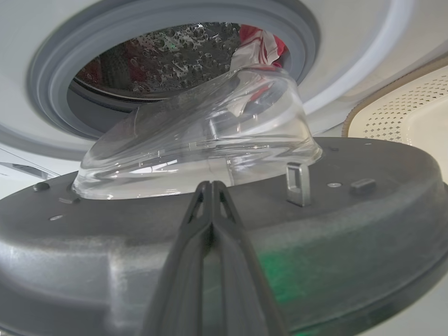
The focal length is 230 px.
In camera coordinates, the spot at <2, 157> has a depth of 0.286 meters.
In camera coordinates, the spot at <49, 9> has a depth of 0.130 meters.
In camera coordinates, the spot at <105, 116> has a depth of 0.338 meters.
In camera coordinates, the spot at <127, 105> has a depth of 0.379 meters.
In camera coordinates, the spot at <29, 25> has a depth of 0.135 meters.
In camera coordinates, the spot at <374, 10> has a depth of 0.180 meters.
